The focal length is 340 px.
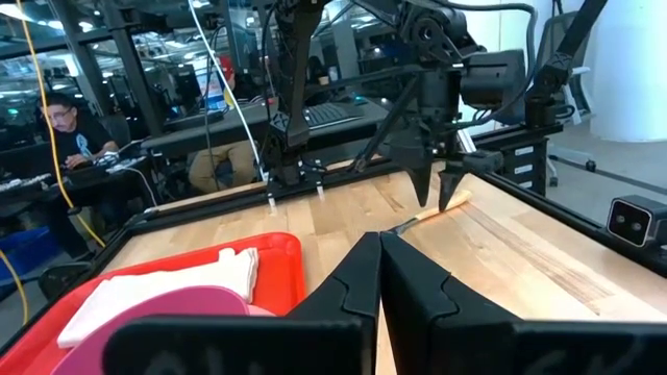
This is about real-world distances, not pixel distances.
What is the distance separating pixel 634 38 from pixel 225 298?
323.3cm

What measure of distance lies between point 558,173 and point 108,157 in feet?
9.779

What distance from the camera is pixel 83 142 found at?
2.449m

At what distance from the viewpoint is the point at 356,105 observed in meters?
1.316

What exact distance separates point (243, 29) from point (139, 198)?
190.5 cm

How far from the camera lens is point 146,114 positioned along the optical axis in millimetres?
1063

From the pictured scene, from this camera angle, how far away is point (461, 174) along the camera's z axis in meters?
0.460

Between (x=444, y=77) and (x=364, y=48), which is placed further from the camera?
(x=364, y=48)

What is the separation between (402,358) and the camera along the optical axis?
77mm

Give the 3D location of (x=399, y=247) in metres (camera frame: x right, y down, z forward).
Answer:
(0.017, 0.015, 0.092)

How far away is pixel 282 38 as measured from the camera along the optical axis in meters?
0.592

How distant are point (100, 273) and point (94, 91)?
3495 millimetres

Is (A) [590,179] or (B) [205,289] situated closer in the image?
(B) [205,289]

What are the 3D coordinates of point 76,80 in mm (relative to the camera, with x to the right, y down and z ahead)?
(-2542, -1077, 3262)

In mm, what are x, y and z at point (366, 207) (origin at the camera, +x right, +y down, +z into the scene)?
(55, 32, 629)

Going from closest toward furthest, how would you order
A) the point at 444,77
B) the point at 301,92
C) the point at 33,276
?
the point at 444,77 → the point at 301,92 → the point at 33,276

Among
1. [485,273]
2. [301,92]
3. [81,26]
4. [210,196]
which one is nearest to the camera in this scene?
[485,273]

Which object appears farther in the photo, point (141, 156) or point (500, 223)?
point (141, 156)

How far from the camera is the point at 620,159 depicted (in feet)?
7.676

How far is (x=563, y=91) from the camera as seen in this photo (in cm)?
76.5

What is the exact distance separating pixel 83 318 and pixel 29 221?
11.162 ft

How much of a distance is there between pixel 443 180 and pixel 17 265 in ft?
11.238

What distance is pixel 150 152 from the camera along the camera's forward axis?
1.070 meters
